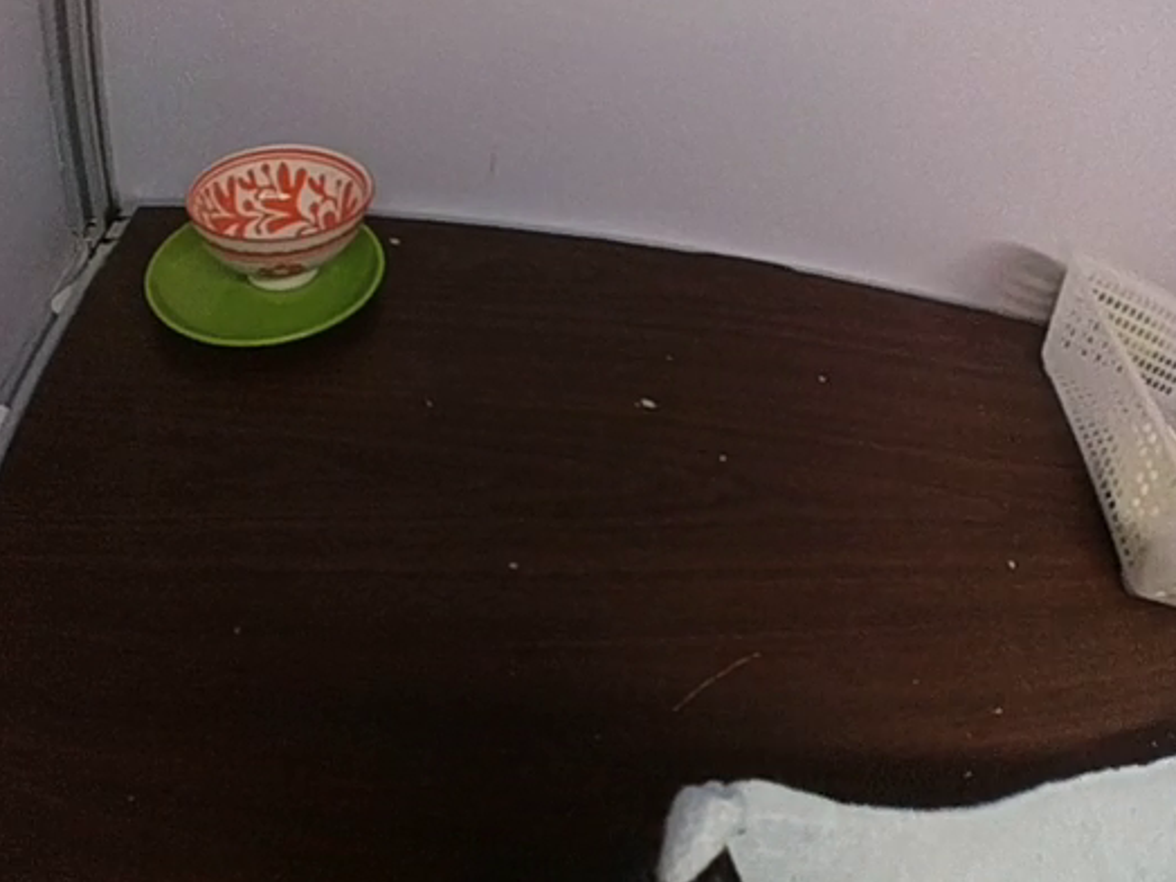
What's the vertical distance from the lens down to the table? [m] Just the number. 0.294
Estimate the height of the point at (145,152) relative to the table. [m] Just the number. 0.028
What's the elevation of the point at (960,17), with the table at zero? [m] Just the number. 0.239
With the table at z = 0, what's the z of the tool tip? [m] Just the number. 0.194
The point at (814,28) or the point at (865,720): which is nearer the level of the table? point at (865,720)
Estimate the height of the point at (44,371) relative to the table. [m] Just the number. 0.000
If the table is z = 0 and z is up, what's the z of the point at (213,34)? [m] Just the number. 0.121
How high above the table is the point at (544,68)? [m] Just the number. 0.116
